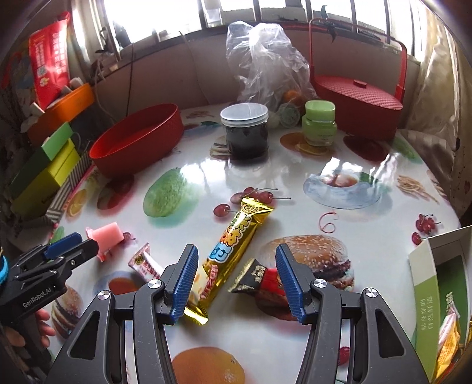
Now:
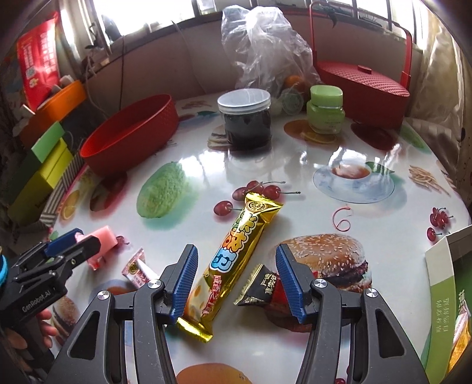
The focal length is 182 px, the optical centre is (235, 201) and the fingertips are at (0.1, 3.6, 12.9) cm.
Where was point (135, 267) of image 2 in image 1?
[142, 258]
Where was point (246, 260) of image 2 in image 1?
[239, 254]
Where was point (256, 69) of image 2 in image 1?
[256, 84]
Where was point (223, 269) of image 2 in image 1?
[220, 260]
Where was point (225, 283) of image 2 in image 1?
[221, 272]
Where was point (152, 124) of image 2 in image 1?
[159, 132]
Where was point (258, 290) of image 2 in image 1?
[249, 279]
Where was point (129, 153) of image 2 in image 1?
[137, 158]
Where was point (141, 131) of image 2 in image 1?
[148, 137]
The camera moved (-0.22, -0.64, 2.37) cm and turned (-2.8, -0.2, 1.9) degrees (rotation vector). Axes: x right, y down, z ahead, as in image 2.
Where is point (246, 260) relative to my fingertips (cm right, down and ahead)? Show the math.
In image 1: (239, 254)
Lens distortion: small
Corrected for the turn = (239, 254) rotated by (2.8, 0.2, -1.9) degrees = (241, 244)
Disparity in y = 244 - 260 = -16 px
Pixels from centre = 244 - 201 = 43 px
Depth = (focal length × move down - pixels from centre × move ahead) / disparity = (182 × (-0.64) - 43 × 2.37) / (-16) = (-116.48 - 101.91) / (-16) = -218.39 / (-16) = 13.6 cm
Right of the camera ≈ 0.9 cm
Down from the camera ≈ 4.6 cm
Offset = (right, down, depth) - fingertips = (0.9, 4.6, 13.6) - (0.1, 3.6, 12.9) = (0.8, 1.0, 0.7) cm
Between the fingers? maybe
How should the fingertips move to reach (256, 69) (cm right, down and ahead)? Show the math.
In image 1: (256, 84)
Lens distortion: too large to triangulate
Depth ≈ 23.2 cm
Right of the camera ≈ 3.3 cm
Down from the camera ≈ -20.8 cm
Offset = (right, down, depth) - fingertips = (3.3, -20.8, 23.2) - (0.1, 3.6, 12.9) = (3.2, -24.4, 10.3) cm
Between the fingers? no
